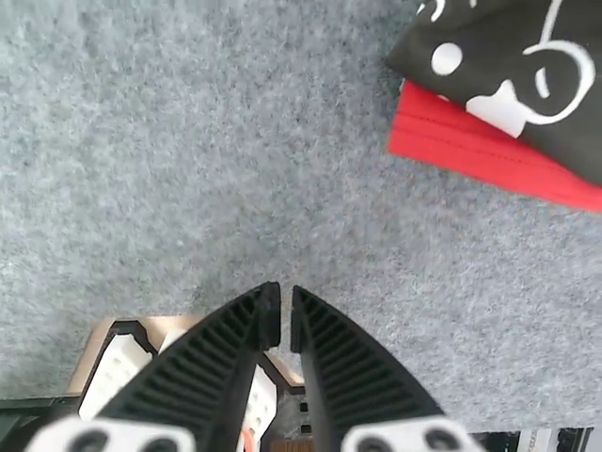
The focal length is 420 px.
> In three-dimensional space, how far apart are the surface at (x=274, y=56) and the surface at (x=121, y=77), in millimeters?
approx. 70 millimeters
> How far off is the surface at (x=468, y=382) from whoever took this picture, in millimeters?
approx. 260 millimeters
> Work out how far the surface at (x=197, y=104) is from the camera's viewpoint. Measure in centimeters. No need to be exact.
approx. 20 centimeters
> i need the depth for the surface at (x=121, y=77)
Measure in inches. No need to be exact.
approx. 8 inches
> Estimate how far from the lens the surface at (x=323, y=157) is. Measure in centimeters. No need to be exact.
approx. 21 centimeters
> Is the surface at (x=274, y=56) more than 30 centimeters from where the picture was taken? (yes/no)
no
